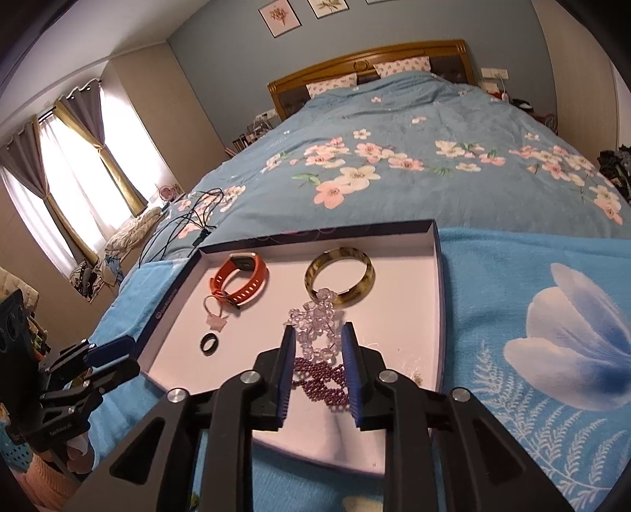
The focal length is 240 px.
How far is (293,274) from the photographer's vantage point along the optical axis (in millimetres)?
243

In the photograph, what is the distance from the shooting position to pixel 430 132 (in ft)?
2.113

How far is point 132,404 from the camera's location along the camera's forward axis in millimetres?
192

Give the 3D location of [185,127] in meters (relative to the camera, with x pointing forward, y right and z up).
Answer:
(2.005, -1.426, 1.583)

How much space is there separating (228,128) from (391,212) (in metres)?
2.746

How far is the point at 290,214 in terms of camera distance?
0.456m

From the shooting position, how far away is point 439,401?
0.223 feet

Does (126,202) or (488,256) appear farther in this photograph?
(126,202)

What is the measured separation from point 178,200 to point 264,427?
2594 mm

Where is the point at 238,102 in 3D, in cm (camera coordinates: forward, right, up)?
(201.8, -83.2, 181.3)

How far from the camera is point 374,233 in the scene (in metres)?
0.210

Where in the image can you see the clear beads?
(316, 319)

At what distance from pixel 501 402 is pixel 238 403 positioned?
0.471 ft

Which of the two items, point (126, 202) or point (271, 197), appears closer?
point (271, 197)

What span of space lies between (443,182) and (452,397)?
427 mm

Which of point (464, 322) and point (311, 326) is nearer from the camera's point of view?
point (464, 322)

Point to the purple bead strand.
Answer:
(322, 380)

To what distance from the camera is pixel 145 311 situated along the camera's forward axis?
301 mm

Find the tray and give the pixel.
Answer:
(436,276)

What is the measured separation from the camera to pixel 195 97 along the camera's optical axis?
1.998m
